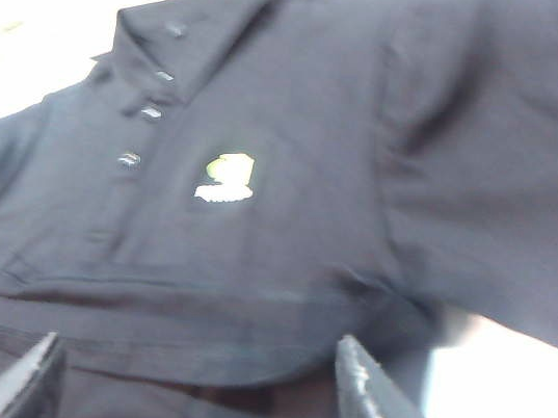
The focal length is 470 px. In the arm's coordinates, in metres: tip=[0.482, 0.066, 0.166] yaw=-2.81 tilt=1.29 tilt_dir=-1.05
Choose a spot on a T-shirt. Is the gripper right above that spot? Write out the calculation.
T-shirt: pixel (179, 293)
Where the gripper would land: below the picture
Error right in the picture ≈ -0.121 m
Error up in the picture ≈ 0.089 m
Picture right, in the arm's axes = (cos(yaw), sin(yaw)) = (cos(-2.81), sin(-2.81)) = (-0.946, -0.326)
Picture up, in the arm's axes = (-sin(yaw), cos(yaw)) = (0.326, -0.946)
Move = error right · picture right + error up · picture up = -0.121 · (-0.946, -0.326) + 0.089 · (0.326, -0.946) = (0.143, -0.045) m
Target = tip + move = (0.482, 0.066) + (0.143, -0.045) = (0.625, 0.021) m
Length of the move = √(0.143² + (-0.045)²) = 0.150 m
Lined up (within 0.02 m)? 0.150 ≥ 0.02, so no
